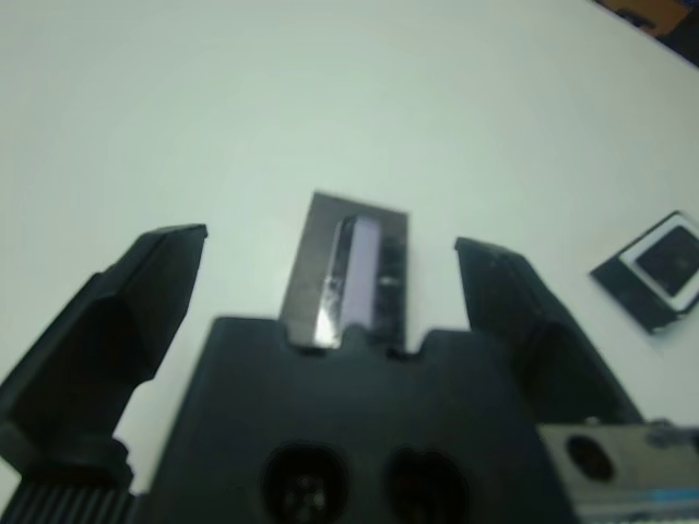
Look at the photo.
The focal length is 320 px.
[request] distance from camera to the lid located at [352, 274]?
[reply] approximately 0.142m
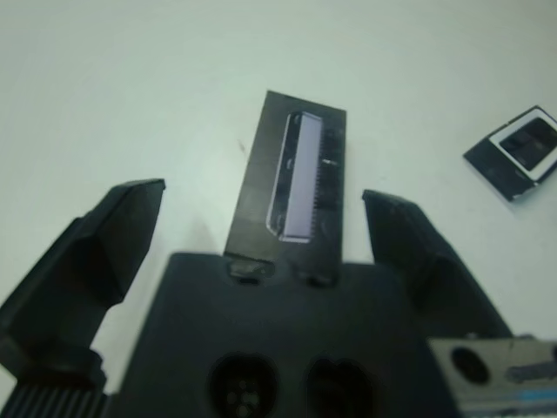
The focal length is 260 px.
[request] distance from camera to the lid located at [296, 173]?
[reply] approximately 0.132m
